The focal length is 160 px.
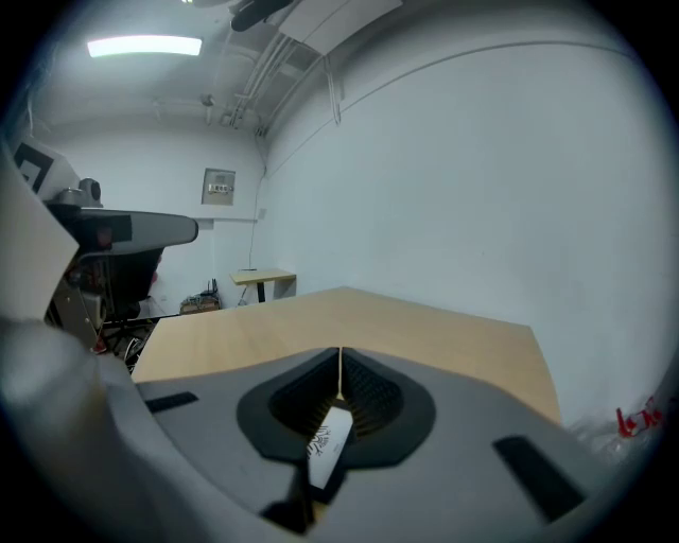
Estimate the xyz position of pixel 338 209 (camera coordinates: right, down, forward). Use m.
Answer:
(-0.023, -0.400, 0.987)

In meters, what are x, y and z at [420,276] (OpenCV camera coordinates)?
(0.342, 0.020, 0.662)

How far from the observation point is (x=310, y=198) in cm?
120.7

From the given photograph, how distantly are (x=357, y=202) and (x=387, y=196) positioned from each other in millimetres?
201

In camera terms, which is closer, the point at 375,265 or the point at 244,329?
the point at 244,329

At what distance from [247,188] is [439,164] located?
2256 millimetres

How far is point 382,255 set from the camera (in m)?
0.795

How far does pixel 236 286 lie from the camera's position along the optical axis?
1924 millimetres

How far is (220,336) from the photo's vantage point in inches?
14.19

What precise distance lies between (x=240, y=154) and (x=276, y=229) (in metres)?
1.299

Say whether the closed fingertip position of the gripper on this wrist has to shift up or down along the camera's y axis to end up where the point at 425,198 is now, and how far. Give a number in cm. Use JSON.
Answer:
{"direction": "up", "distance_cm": 36.6}

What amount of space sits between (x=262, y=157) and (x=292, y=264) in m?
1.775

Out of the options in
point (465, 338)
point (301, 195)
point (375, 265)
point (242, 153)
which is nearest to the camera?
point (465, 338)

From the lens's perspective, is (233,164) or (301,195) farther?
(233,164)

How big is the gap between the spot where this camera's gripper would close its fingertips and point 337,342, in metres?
0.310

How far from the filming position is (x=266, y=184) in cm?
191.2

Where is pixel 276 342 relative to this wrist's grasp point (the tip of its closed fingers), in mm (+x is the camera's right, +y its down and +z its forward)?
(-162, 126, 266)

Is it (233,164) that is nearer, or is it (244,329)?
(244,329)

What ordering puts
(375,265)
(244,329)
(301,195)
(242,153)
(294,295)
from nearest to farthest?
1. (244,329)
2. (375,265)
3. (301,195)
4. (294,295)
5. (242,153)

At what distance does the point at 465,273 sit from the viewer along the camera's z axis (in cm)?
52.8

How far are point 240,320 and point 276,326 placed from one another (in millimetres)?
137

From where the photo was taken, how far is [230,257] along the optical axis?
6.066 feet

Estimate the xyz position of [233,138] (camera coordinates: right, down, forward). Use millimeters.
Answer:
(-1496, -1840, 1573)

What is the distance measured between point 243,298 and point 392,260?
208.1 centimetres

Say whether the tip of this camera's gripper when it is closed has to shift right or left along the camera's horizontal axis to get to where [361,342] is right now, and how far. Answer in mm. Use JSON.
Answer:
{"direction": "right", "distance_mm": 55}

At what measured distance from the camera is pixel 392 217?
0.735 metres

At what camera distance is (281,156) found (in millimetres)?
1574
